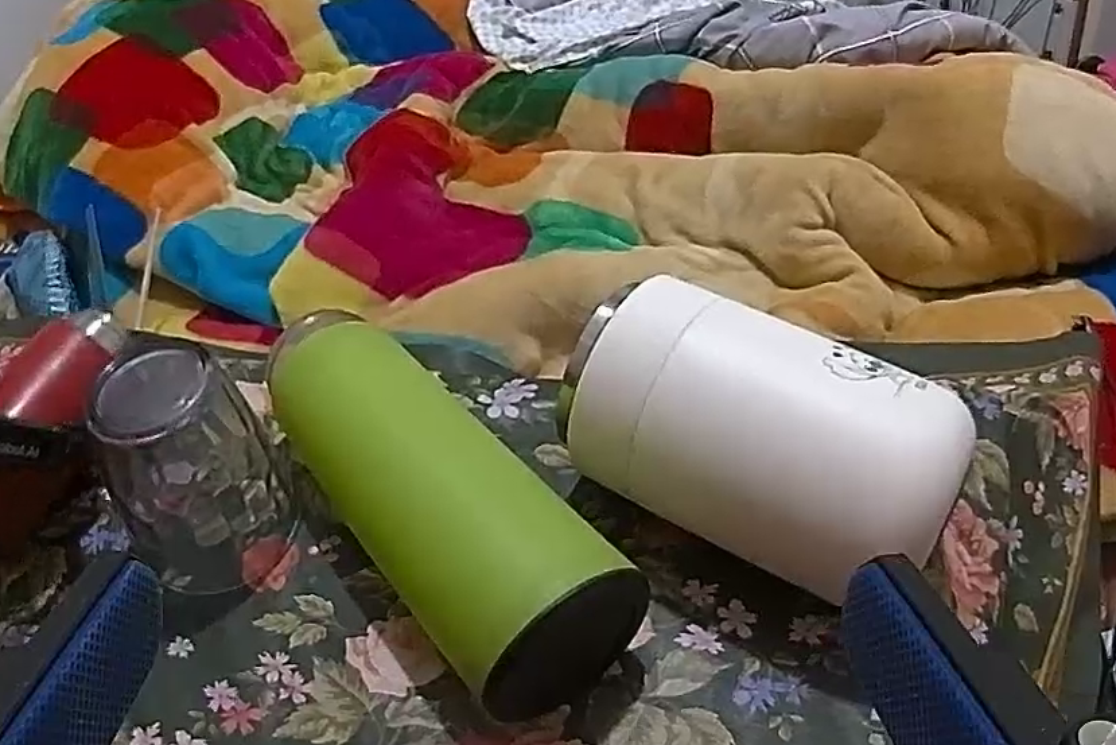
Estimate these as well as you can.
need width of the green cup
6.0cm
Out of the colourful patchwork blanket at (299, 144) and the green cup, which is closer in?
the green cup
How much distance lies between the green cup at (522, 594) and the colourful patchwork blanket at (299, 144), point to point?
69.6cm
